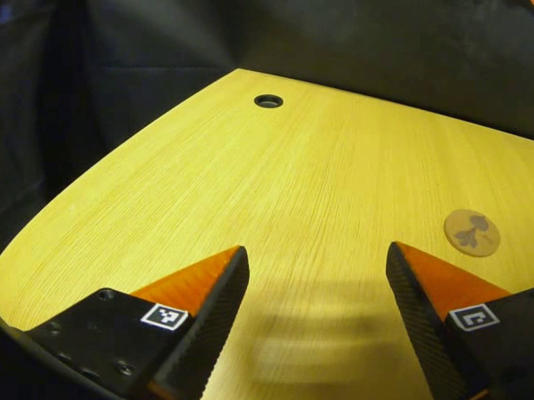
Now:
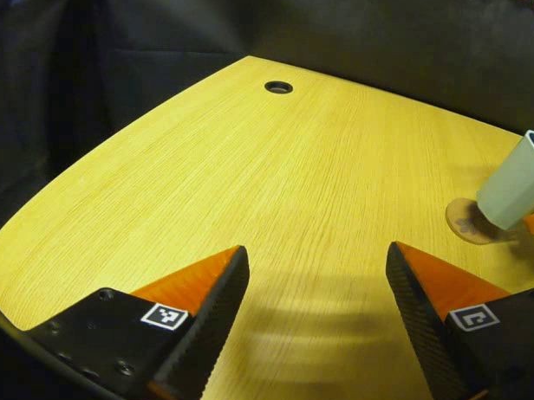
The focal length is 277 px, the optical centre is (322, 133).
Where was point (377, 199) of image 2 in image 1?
[374, 214]
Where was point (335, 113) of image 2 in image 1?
[328, 125]
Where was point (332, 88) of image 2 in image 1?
[324, 99]
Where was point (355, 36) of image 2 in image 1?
[345, 44]
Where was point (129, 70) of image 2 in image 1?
[119, 87]
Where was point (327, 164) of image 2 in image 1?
[321, 179]
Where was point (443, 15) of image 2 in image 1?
[433, 17]
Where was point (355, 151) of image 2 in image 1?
[350, 164]
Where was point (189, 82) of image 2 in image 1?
[180, 97]
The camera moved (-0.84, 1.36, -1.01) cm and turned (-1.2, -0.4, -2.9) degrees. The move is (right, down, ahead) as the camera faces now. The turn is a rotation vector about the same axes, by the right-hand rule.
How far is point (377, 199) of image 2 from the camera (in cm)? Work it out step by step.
Match in image 1: (374, 214)
Lens distortion: too large to triangulate
Depth by eye: about 32.0 cm
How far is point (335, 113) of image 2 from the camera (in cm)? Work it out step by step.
Match in image 1: (328, 125)
Lens distortion: small
With the camera's turn undone = (328, 125) rotated by (1.2, 0.4, 2.9) degrees = (330, 120)
Shift in y = 120 - 113 = 7 px, too small to triangulate
Depth by eye: about 47.3 cm
